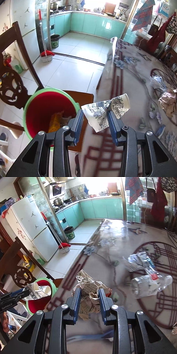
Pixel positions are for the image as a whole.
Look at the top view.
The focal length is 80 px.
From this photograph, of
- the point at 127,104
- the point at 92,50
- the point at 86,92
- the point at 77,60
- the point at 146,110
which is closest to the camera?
the point at 127,104

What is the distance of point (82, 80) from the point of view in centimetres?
121.5

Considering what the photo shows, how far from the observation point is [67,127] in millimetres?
78

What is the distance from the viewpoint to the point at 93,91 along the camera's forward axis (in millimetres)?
1140

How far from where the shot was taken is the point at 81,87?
1.153 metres

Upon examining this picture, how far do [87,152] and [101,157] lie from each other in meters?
0.040

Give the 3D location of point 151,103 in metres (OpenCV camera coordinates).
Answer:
(0.258, 0.063, 0.266)

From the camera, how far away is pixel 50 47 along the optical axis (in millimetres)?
1414

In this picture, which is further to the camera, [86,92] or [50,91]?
[86,92]

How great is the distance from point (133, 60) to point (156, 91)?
0.742 ft

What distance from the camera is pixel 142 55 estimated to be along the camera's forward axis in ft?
1.649

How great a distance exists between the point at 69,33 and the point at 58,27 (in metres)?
0.662

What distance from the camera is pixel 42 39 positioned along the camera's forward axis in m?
1.025

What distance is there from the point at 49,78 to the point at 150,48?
155.9 cm

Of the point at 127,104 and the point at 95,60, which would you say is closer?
the point at 127,104

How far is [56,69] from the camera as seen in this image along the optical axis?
4.185ft

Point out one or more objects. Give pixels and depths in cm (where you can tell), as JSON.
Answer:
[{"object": "flattened paper cup", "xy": [107, 110], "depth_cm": 11.4}, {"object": "wooden chair", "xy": [14, 76]}, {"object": "worktop", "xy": [130, 81], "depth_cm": 31.1}]

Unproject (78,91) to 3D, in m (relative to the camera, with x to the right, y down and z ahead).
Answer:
(-0.142, 0.032, 1.114)
